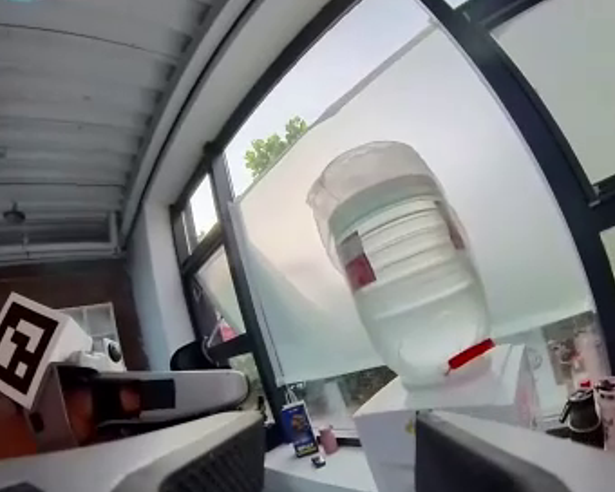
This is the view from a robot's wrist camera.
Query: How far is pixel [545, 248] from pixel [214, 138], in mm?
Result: 2172
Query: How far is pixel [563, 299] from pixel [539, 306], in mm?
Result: 81
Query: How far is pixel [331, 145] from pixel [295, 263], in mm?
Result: 640
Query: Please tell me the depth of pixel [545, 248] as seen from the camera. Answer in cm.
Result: 69.8
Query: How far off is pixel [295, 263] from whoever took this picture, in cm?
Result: 149.9
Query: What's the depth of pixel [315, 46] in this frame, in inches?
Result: 56.4
